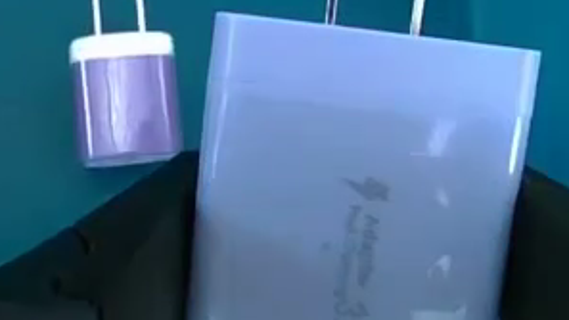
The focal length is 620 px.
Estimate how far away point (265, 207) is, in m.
0.083
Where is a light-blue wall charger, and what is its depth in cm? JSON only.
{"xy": [359, 196], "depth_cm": 8.3}
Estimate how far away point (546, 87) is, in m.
0.209
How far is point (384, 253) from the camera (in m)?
0.083
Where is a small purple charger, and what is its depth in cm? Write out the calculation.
Location: (125, 94)
Edges: (75, 81), (174, 72)
Apparent size = sqrt((174 - 75)**2 + (81 - 72)**2) = 99 px
True size ~ 2.8 cm
Distance from the camera = focal length * true size / apparent size = 620 * 2.8 / 99 = 17.5 cm
